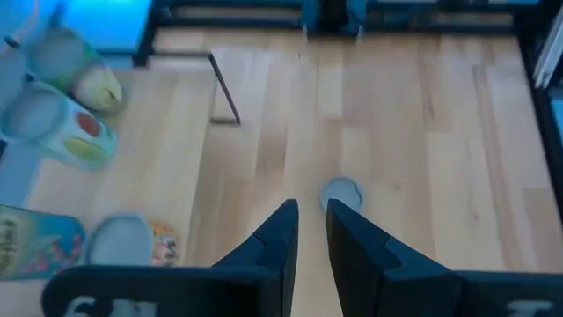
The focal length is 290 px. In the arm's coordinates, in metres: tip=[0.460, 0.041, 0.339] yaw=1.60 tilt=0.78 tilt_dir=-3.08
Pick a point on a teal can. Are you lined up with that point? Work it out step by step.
Teal can: at (41, 237)
Going straight down, the gripper lands at: (301, 271)
Offset right in the image ≈ -0.239 m
Offset up in the image ≈ 0.017 m
Image right, in the arm's axes = (cos(yaw), sin(yaw)) = (cos(1.60), sin(1.60)) = (-0.029, 1.000)
Image up, in the arm's axes = (-sin(yaw), cos(yaw)) = (-1.000, -0.029)
Move = offset right * image right + offset up * image up = -0.239 * (-0.029, 1.000) + 0.017 * (-1.000, -0.029) = (-0.010, -0.239) m
Target = tip + move = (0.460, 0.041) + (-0.010, -0.239) = (0.450, -0.198) m
Distance to move = sqrt((-0.010)^2 + (-0.239)^2) = 0.239 m
Lined up (within 0.02 m)? 0.239 >= 0.02, so no
